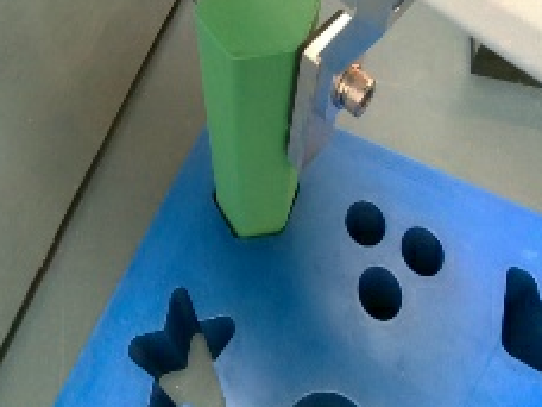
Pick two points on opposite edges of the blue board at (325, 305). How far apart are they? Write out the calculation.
Real size: about 19.2 cm
Edge pixels: (110, 305), (540, 305)
Size in pixels = 540 - 110 = 430 px
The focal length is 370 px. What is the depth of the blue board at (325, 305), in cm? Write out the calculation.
Distance from the camera = focal length * real size / size in pixels = 370 * 19.2 / 430 = 16.5 cm
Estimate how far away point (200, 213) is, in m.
0.20
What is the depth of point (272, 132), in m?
0.14
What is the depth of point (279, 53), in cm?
11.4
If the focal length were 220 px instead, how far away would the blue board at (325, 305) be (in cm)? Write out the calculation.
Distance from the camera = focal length * real size / size in pixels = 220 * 19.2 / 430 = 9.8 cm
